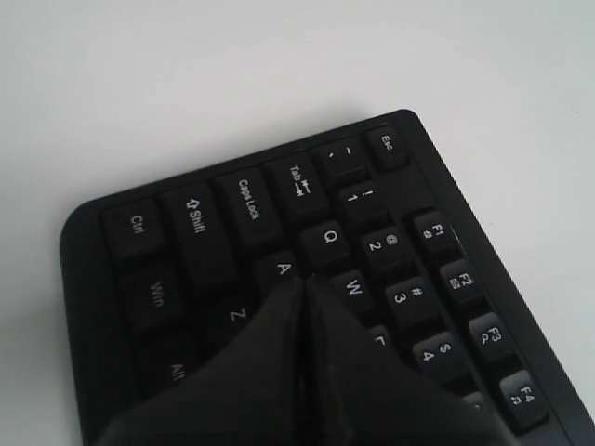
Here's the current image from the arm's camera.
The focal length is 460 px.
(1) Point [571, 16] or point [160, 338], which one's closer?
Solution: point [160, 338]
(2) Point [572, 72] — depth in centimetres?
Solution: 22.8
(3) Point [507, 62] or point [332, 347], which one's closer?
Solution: point [332, 347]
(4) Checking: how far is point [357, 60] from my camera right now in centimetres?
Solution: 21.1
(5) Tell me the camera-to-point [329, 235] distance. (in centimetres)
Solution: 15.5
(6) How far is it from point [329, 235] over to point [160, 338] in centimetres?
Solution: 6.2
